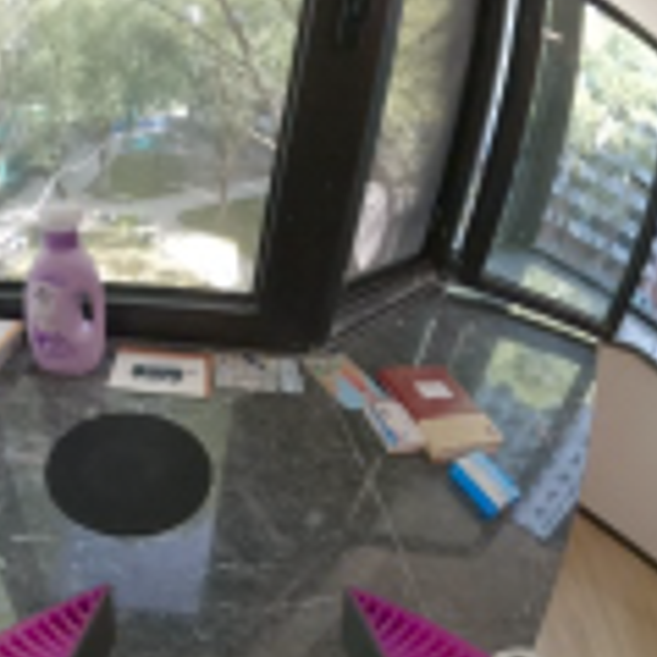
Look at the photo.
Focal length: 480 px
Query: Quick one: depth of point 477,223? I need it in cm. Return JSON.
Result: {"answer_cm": 138.7}
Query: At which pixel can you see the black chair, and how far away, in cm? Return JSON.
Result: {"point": null, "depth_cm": null}
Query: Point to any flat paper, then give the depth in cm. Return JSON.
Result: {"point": [162, 372], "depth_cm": 74.8}
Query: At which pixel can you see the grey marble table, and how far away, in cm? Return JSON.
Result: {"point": [245, 576], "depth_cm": 46.7}
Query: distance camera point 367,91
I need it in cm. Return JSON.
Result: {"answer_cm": 65.9}
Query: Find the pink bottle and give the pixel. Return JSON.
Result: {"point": [69, 300]}
